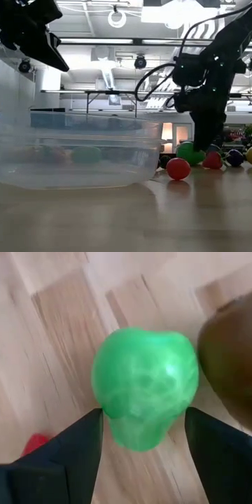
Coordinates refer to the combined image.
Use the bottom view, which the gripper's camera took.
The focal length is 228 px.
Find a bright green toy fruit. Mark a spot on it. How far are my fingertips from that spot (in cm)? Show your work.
Where the fingertips would meet: at (147, 417), depth: about 10.9 cm
Bright green toy fruit: at (146, 385), depth: about 10.0 cm
Forward = object depth - fingertip depth = 10.0 - 10.9 = -0.9 cm
Right of the fingertips: about -0.1 cm
Down from the fingertips: about -1.6 cm
Total distance = sqrt(forward^2 + right^2 + down^2) = sqrt((-0.9)^2 + (-0.1)^2 + (-1.6)^2) = 1.8 cm
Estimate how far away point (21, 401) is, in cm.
14.9
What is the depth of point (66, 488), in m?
0.059
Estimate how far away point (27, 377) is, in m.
0.147
